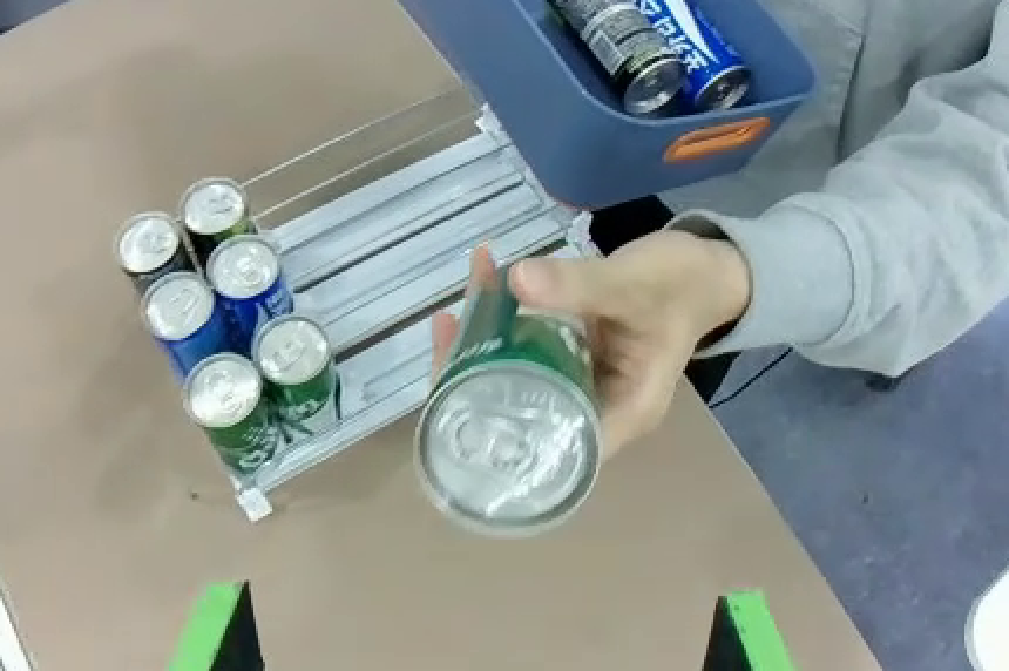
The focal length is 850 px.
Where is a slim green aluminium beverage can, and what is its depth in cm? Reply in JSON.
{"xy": [221, 397], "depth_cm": 54.0}
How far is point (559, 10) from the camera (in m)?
0.57
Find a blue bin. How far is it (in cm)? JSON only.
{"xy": [597, 163], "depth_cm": 48.1}
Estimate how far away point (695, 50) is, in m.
0.54
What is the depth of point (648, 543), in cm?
66.2
